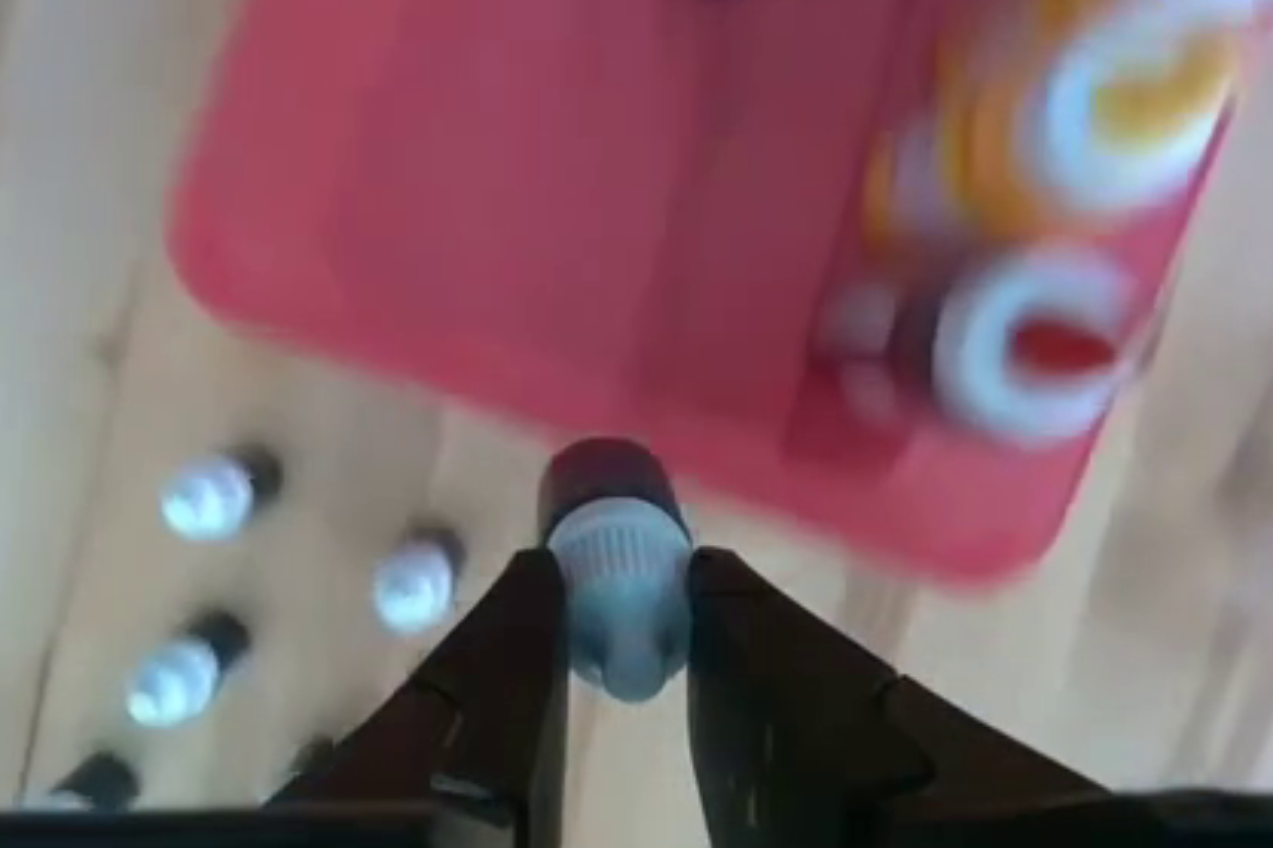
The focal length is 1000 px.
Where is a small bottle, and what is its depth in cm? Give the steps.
Location: (224, 486)
Edges: (194, 460), (246, 516)
Size in the image = √((246 - 194)² + (516 - 460)²) = 76 px
Physical size ≈ 1.8 cm
Distance from the camera = focal length · physical size / size in the image = 1000 · 1.8 / 76 = 23.7 cm
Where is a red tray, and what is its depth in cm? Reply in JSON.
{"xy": [514, 202], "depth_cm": 25.6}
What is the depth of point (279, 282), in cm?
26.0
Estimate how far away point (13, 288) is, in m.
0.26
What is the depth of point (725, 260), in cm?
25.5
